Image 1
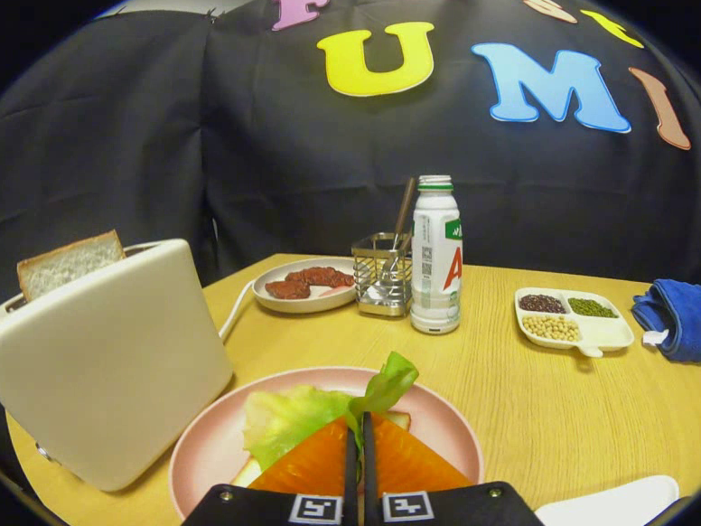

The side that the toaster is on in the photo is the left.
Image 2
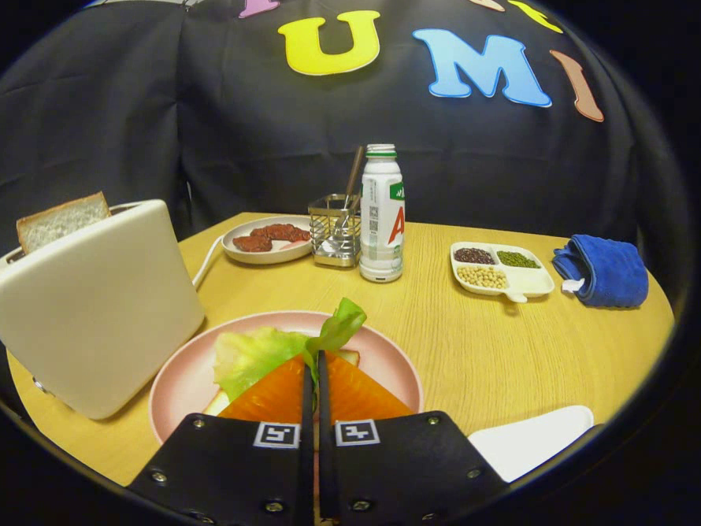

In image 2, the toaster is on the left.
